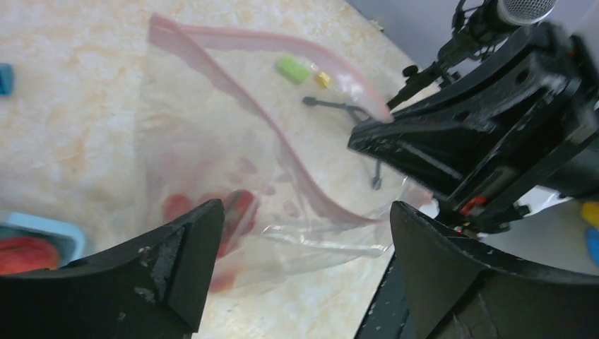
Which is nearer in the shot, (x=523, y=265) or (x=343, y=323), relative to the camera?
(x=523, y=265)

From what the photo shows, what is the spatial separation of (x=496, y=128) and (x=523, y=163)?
2.3cm

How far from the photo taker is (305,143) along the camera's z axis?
0.50m

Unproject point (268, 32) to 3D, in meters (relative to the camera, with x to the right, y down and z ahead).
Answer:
(-0.062, -0.239, 0.529)

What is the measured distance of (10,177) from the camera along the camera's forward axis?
0.35m

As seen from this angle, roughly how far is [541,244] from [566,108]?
64.9cm

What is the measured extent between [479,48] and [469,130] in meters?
0.28

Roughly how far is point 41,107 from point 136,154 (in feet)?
0.41

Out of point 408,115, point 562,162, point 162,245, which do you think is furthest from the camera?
point 408,115

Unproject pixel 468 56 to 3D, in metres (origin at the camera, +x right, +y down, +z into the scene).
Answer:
(0.210, -0.145, 0.386)

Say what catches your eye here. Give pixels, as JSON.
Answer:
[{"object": "bag", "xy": [233, 176]}]

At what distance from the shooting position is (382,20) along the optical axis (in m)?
0.68

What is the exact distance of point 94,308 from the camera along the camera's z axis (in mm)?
60

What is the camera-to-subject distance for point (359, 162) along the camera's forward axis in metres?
0.53

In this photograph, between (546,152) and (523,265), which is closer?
(523,265)

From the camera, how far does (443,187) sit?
0.657ft

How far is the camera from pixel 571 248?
26.00 inches

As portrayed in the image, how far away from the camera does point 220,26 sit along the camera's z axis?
19.72 inches
